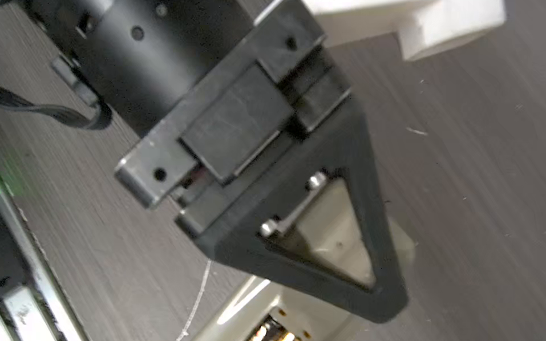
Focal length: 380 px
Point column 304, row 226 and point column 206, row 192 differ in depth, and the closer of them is point column 206, row 192.
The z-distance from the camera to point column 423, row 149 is 402 millimetres.
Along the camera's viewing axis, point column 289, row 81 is 115 millimetres out.
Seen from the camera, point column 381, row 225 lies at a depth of 133 millimetres.
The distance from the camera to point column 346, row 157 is 123 millimetres.
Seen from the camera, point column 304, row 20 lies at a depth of 106 millimetres.
